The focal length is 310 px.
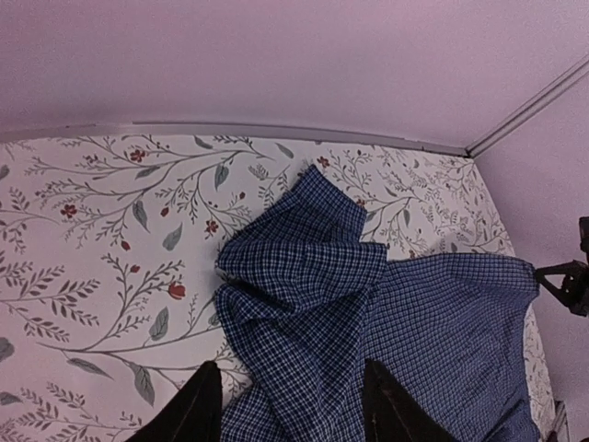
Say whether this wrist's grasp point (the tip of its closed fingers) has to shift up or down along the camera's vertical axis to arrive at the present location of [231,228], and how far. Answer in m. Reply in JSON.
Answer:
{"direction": "up", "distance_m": 0.040}

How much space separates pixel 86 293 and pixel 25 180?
0.426 feet

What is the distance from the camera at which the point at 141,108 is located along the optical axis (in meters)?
0.312

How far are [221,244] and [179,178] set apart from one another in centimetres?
8.3

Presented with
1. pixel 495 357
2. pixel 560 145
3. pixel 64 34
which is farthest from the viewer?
pixel 560 145

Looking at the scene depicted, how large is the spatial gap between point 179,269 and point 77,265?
0.312 ft

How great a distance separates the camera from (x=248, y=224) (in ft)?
1.067

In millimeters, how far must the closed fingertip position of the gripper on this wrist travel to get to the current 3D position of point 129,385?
195

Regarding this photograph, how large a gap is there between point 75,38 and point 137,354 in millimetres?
278

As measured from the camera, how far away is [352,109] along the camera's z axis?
17.54 inches

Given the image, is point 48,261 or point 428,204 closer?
point 48,261

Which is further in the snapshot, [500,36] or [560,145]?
[560,145]

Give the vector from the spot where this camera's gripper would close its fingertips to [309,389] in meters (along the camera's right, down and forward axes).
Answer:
(0.015, 0.096, 0.146)

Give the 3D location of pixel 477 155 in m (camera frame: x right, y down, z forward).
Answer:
(0.496, -0.165, 0.729)

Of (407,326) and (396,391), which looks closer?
(396,391)

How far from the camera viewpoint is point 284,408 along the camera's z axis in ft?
0.766

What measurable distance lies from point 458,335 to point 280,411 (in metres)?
0.305

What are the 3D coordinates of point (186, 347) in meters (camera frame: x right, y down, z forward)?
(-0.091, 0.113, 0.244)

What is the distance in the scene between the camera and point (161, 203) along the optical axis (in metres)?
0.290

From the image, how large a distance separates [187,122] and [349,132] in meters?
0.263

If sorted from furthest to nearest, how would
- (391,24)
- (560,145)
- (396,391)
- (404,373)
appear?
(560,145)
(404,373)
(391,24)
(396,391)

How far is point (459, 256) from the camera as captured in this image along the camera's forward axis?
1.431ft

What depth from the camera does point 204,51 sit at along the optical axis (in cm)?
27.3

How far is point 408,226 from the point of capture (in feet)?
1.469

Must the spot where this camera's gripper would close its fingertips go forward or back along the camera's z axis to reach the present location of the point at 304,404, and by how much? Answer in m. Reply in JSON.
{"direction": "forward", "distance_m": 0.139}

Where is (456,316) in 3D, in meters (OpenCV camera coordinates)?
(0.244, 0.147, 0.405)

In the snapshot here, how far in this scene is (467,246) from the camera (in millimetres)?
510
